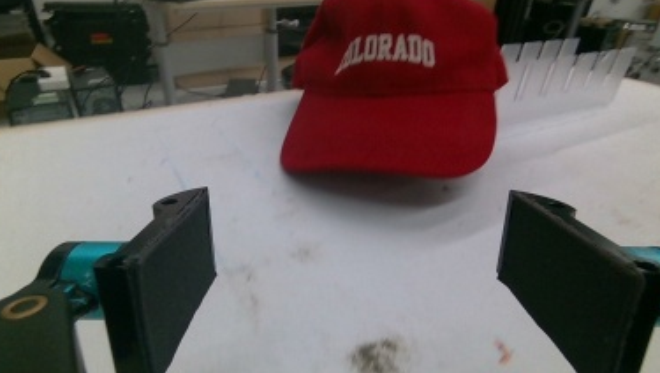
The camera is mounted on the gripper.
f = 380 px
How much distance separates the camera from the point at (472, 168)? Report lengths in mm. Approximately 246 mm
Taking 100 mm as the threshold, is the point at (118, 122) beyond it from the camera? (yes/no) Yes
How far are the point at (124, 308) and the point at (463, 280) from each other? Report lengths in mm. Approximately 172 mm
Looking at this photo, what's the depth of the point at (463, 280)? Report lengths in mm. Approximately 198 mm
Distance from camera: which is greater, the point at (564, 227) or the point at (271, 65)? The point at (271, 65)
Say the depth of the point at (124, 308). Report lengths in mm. Approximately 65 mm
